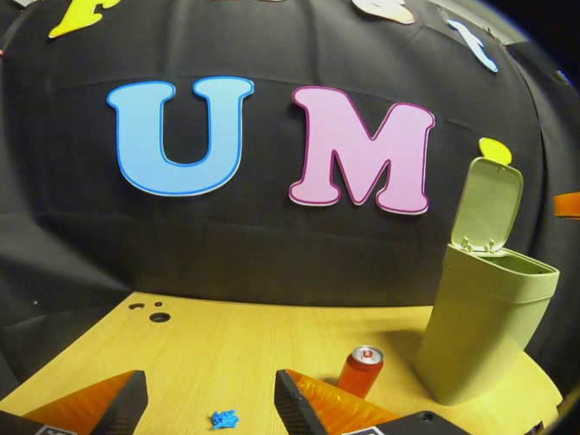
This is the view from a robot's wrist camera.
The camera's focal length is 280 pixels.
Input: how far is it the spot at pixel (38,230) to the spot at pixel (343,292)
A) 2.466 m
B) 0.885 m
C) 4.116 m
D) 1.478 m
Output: B
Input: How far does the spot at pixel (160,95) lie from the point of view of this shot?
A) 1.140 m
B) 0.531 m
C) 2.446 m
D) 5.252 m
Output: B
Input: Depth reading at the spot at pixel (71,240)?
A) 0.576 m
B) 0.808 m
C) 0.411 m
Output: A
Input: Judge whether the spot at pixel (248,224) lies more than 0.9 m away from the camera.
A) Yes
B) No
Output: B
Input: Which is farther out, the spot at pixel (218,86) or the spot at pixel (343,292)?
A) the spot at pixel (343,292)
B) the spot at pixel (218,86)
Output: A
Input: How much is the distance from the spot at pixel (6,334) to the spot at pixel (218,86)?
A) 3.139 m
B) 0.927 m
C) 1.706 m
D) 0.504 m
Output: B
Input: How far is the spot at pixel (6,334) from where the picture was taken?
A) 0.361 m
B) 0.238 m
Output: A
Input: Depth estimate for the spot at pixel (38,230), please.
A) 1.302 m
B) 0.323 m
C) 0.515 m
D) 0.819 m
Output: C
